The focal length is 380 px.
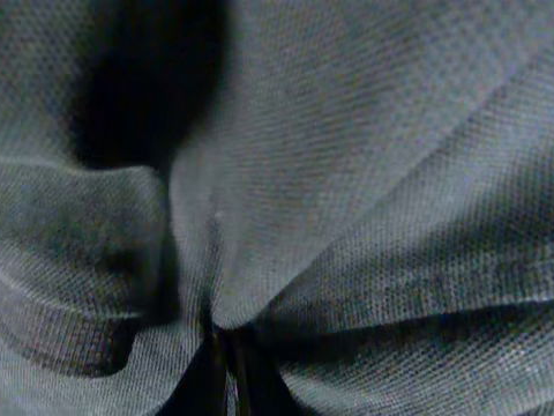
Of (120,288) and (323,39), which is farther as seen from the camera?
(120,288)

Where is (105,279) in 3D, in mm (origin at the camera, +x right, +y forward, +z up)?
(-42, 87, -17)

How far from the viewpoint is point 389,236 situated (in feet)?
0.261

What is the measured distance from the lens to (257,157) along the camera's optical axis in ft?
0.245

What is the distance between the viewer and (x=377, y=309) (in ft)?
0.275

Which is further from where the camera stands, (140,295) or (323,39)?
(140,295)

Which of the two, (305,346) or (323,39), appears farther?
(305,346)

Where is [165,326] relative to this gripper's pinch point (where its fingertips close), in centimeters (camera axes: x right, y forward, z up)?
(-1.9, 0.1, 0.4)

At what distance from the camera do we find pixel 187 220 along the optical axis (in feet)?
0.283

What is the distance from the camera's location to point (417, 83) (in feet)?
0.201

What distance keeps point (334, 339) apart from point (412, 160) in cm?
4.4

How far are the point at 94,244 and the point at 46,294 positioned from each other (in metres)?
0.017

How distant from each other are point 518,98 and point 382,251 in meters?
0.036

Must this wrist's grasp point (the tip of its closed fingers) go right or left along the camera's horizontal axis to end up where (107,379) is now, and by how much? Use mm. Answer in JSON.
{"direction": "left", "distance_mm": 35}

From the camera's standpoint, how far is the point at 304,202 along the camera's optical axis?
0.073 m

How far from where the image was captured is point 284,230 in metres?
0.076

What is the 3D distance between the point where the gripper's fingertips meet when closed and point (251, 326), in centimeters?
1.0

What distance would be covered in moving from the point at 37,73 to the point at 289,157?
0.051 m

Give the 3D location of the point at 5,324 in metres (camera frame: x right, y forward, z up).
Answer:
(-0.074, 0.095, -0.032)

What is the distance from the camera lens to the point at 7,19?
0.063 m

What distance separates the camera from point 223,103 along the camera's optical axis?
75 mm

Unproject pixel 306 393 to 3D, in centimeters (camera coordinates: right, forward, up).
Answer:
(0.7, 8.6, -4.2)

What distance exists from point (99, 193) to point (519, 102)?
84mm

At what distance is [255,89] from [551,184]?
0.190 feet
